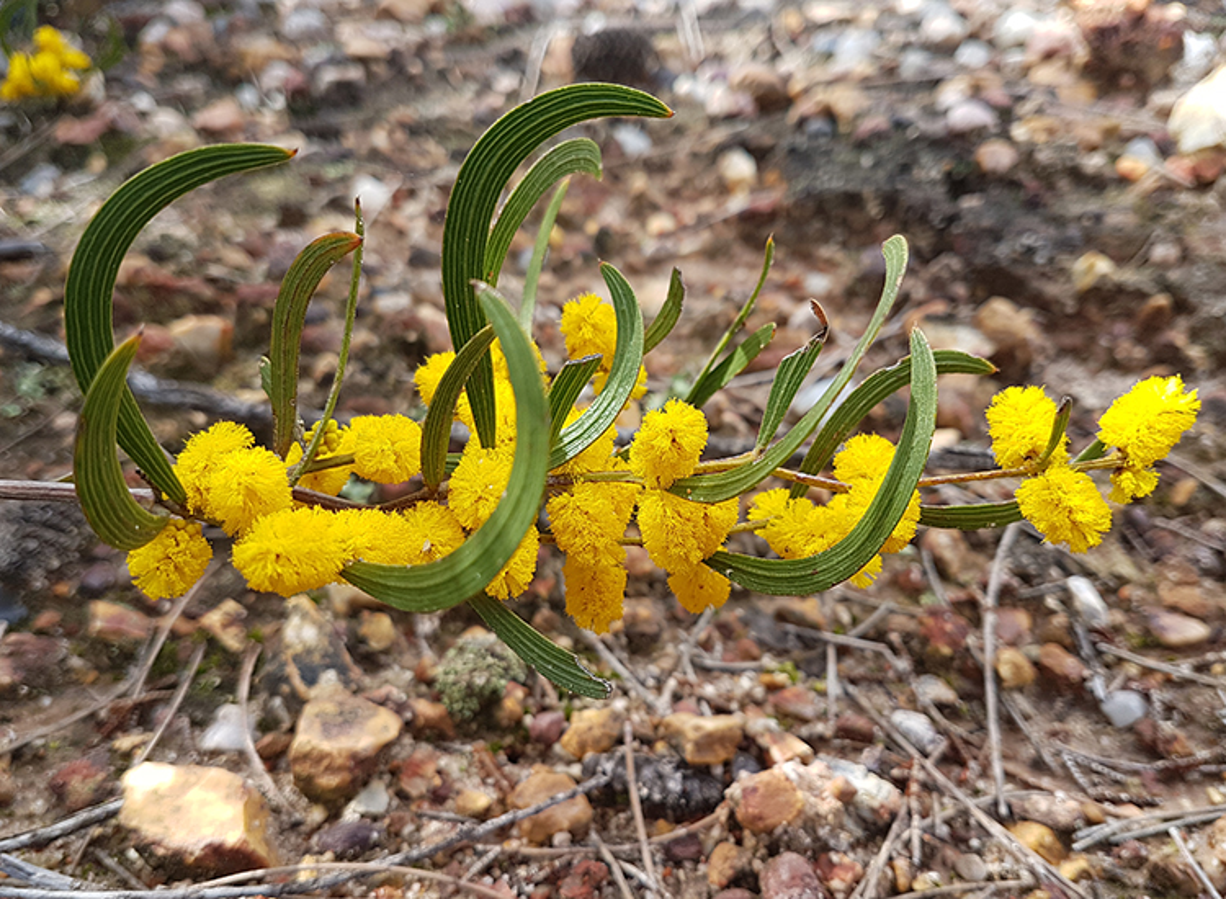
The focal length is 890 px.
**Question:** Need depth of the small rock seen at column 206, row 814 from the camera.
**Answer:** Looks like 11.3 cm.

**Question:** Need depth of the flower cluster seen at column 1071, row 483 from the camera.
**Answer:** Looks like 9.3 cm.

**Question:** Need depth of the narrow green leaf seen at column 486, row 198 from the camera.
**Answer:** Looks like 9.5 cm.

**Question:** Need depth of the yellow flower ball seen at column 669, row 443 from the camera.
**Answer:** Looks like 8.9 cm.

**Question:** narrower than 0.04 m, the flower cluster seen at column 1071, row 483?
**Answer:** yes

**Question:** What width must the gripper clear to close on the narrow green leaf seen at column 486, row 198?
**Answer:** About 0.5 cm across.

